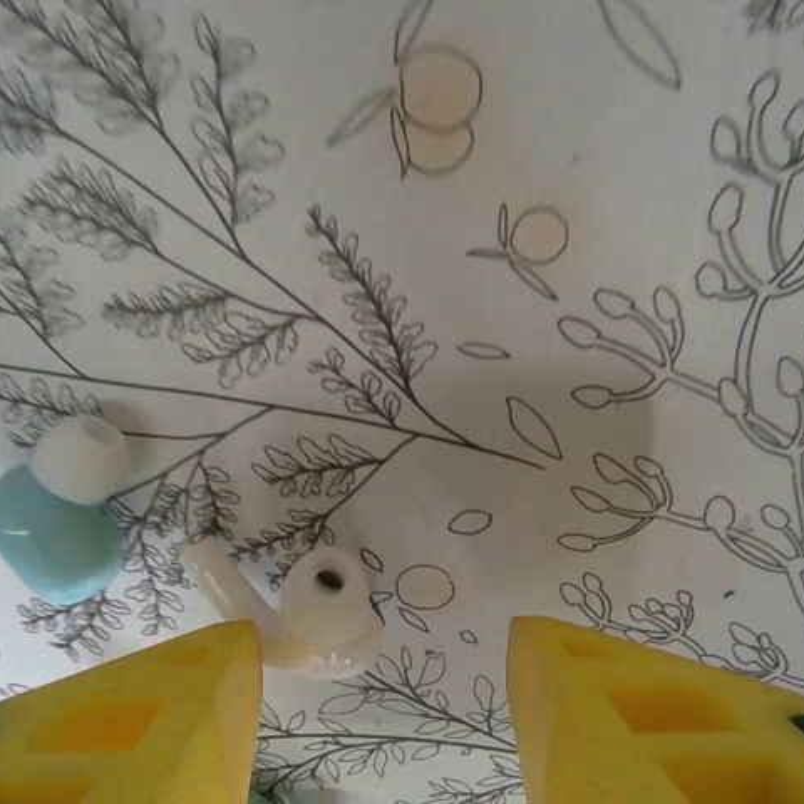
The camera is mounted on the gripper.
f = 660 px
Input: Which way would you flick the loose white earbud at [307, 607], left or right from the camera's view, to widen its gap to the teal earbud at [51, 528]?
Output: right
Input: Knock the loose white earbud at [307, 607] into the teal earbud at [51, 528]: which way does the teal earbud at [51, 528] go on camera, left or right?
Output: left
